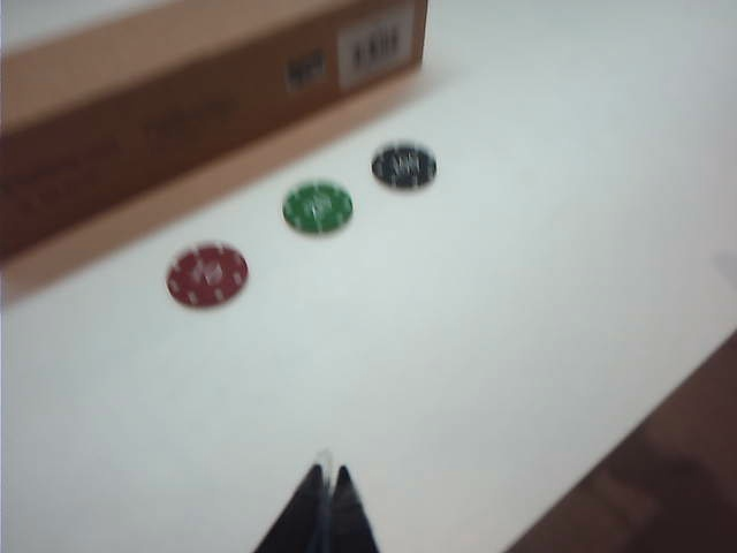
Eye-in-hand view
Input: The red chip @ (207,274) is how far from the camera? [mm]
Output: 260 millimeters
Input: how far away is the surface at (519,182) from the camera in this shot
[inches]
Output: 12.1 inches
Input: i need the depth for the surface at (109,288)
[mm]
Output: 254 millimeters
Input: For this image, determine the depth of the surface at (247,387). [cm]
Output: 22.7 centimeters
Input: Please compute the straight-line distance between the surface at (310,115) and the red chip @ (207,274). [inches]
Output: 5.1 inches
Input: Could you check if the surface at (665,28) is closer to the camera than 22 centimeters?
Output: no
